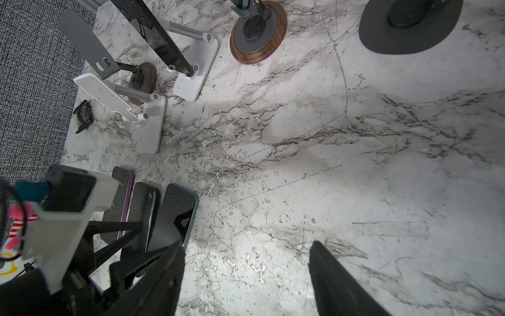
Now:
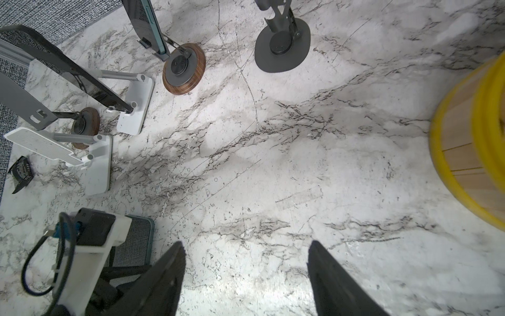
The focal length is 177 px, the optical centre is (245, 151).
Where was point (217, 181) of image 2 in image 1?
[277, 175]
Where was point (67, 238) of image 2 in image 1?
moved
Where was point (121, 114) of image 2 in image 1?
[179, 75]
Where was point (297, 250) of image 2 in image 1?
[372, 290]
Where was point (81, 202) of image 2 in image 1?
[131, 157]
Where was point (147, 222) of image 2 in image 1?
[192, 196]
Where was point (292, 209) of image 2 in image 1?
[375, 239]
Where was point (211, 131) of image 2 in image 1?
[280, 115]
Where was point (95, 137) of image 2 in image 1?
[152, 96]
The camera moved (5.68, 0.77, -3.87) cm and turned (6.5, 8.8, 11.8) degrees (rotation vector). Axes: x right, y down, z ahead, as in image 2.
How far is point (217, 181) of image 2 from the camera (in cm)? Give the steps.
In image 1: (277, 175)
Lens distortion: small
With the camera's turn undone = (277, 175) rotated by (-6.5, -8.8, -11.8) degrees = (256, 191)
Parallax in x = 256 − 217 = 39 px
Pixels from centre = 256 − 245 = 11 px
Depth = (focal length × move right − pixels from centre × move ahead) ÷ parallax = (177 × 5.68 − 11 × (-3.87)) ÷ 39 = (1005.36 − (-42.57)) ÷ 39 = 1047.93 ÷ 39 = 26.9 cm
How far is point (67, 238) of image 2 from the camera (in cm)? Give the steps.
In image 1: it moved, so can't triangulate
Estimated depth ≈ 17.8 cm
